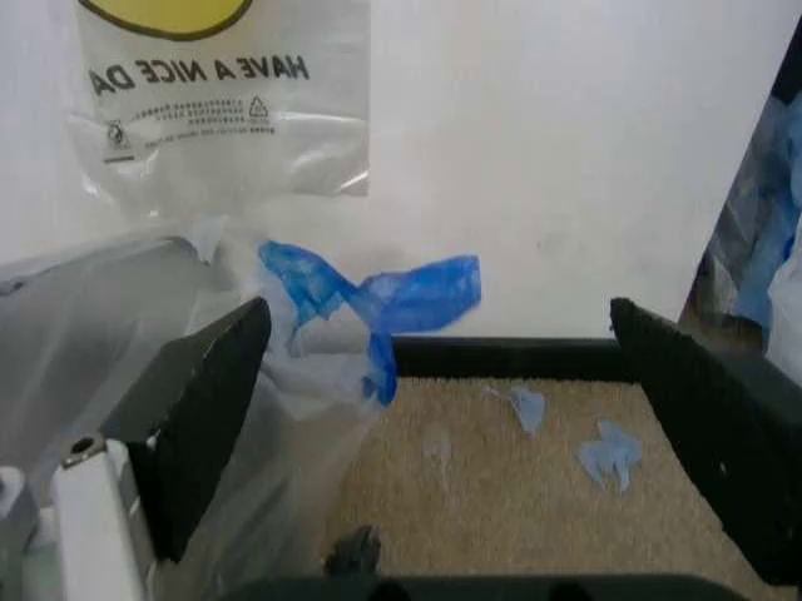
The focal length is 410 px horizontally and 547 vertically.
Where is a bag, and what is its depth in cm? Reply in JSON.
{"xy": [213, 107], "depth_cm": 37.9}
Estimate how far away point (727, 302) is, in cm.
57.1
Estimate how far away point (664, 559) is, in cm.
39.7
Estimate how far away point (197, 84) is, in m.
0.36
